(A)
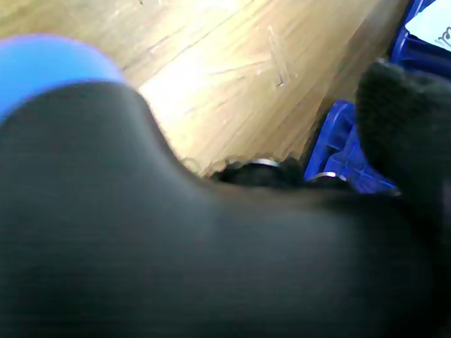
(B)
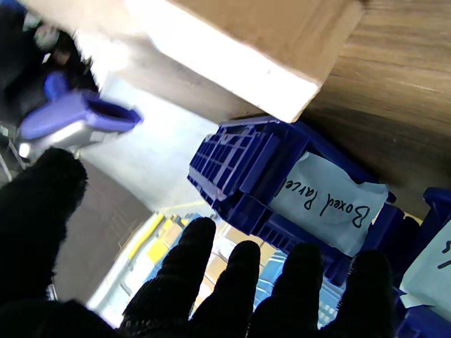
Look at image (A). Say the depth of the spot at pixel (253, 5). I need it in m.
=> 0.193 m
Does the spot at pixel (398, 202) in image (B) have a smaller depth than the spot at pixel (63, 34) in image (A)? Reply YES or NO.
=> NO
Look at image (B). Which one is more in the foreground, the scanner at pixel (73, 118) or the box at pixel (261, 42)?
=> the box
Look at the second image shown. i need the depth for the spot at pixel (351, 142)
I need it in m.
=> 0.278 m
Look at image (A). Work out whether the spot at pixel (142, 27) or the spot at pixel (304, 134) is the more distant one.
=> the spot at pixel (304, 134)
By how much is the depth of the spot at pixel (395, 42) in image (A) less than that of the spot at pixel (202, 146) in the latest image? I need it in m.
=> 0.137 m
